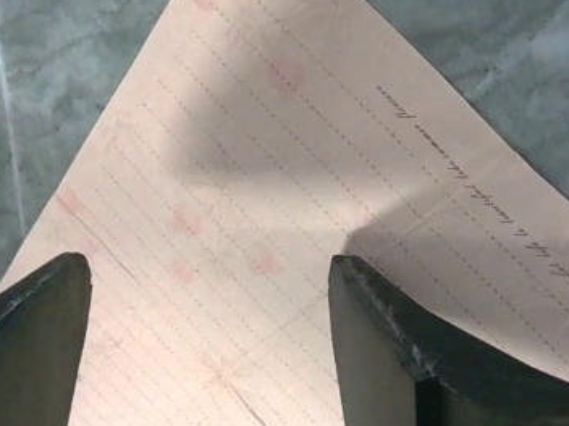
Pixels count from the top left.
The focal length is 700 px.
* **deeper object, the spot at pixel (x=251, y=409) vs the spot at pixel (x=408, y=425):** The spot at pixel (x=251, y=409)
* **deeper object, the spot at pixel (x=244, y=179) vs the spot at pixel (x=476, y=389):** The spot at pixel (x=244, y=179)
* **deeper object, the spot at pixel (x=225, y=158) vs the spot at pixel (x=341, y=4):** The spot at pixel (x=225, y=158)
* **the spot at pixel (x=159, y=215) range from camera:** 177 millimetres
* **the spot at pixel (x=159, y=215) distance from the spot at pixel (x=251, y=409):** 58 millimetres
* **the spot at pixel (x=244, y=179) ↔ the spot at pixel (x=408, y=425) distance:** 86 millimetres
